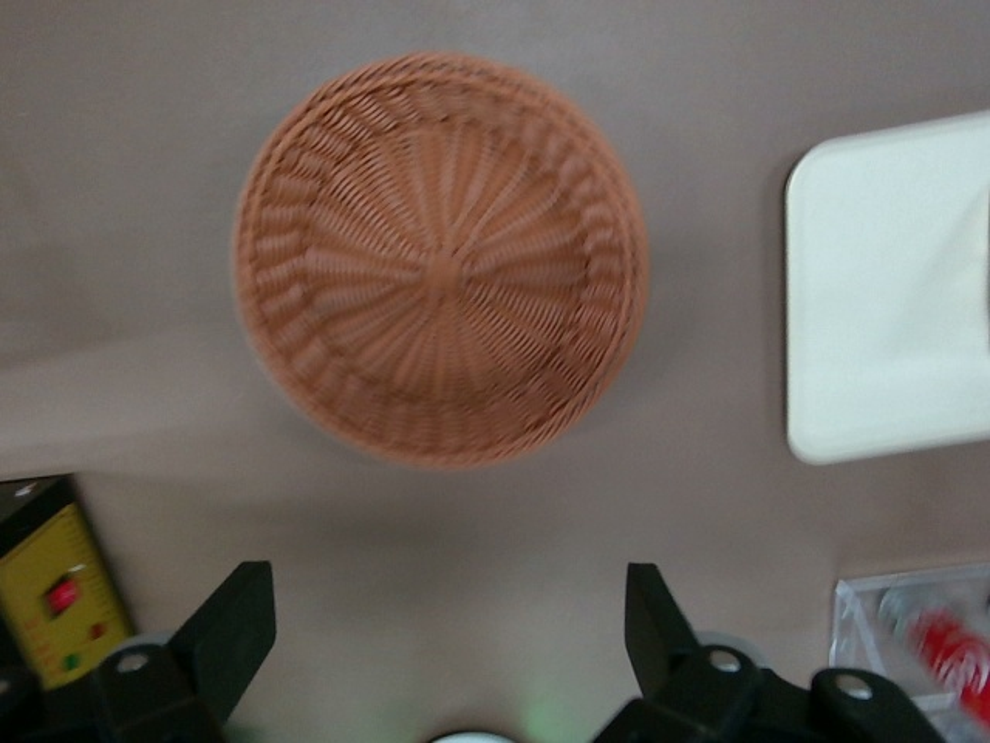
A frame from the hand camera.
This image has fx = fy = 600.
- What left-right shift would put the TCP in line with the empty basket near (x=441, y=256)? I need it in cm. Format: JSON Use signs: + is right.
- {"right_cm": -3}
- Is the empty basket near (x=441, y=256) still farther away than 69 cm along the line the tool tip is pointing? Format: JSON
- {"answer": false}
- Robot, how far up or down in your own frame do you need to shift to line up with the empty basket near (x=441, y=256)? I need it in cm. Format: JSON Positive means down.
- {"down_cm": -10}
